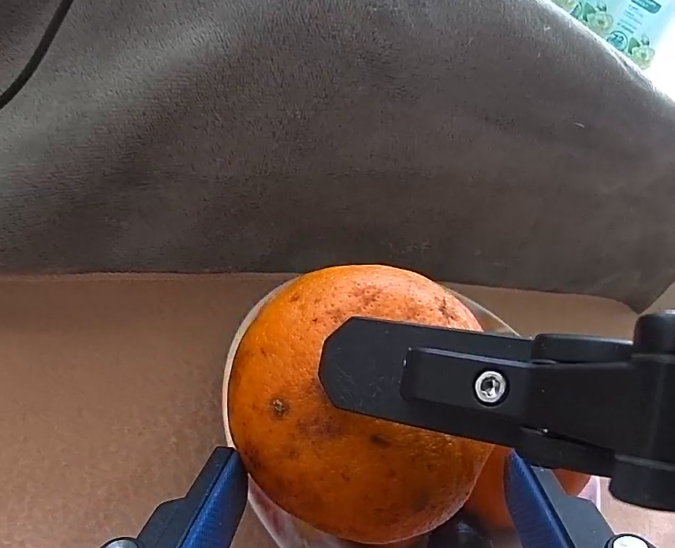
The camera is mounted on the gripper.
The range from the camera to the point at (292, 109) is 17.4 centimeters.
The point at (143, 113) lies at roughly 15.1 centimeters from the camera.
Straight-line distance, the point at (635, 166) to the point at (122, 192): 29.2 centimeters.
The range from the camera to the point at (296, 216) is 21.6 centimeters.
